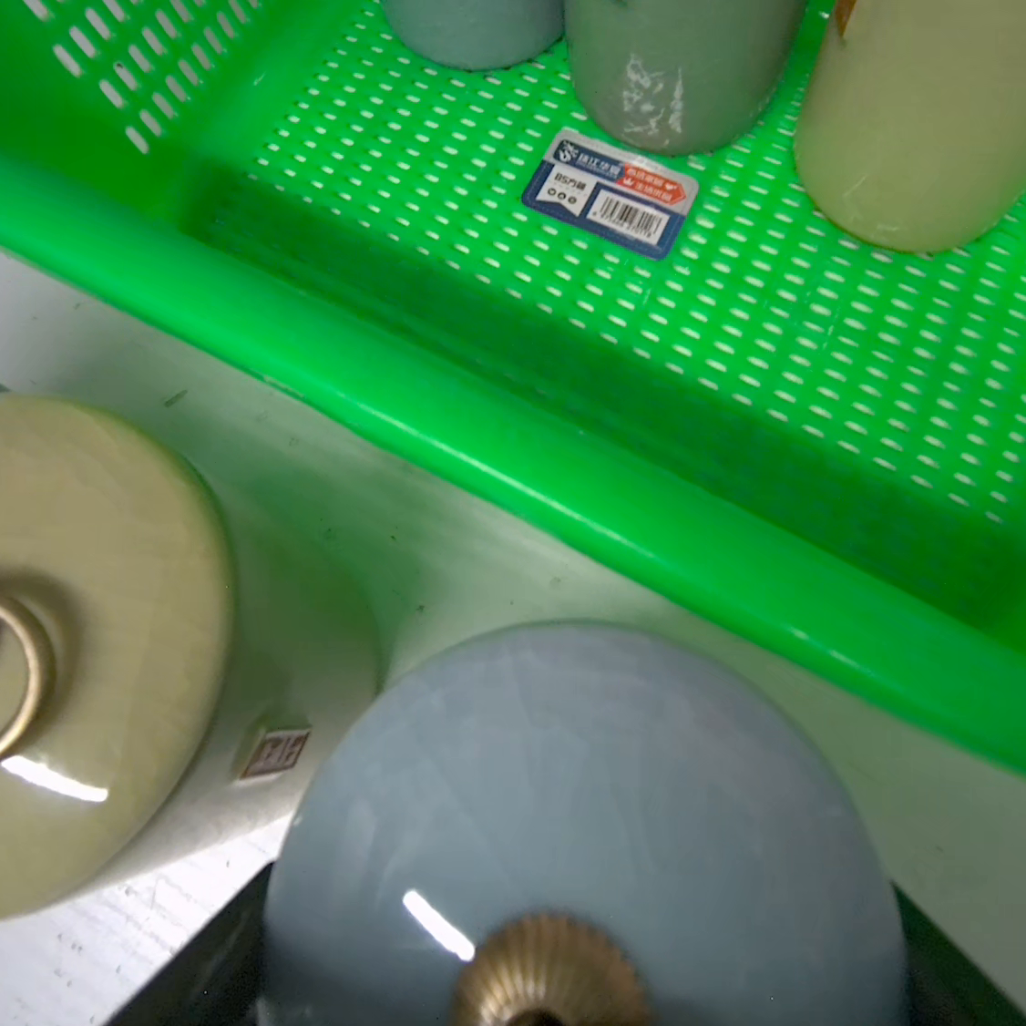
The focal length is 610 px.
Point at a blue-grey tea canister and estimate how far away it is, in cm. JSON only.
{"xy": [503, 917], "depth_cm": 6.5}
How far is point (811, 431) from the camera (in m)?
0.194
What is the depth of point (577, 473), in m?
0.090
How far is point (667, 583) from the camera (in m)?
0.088
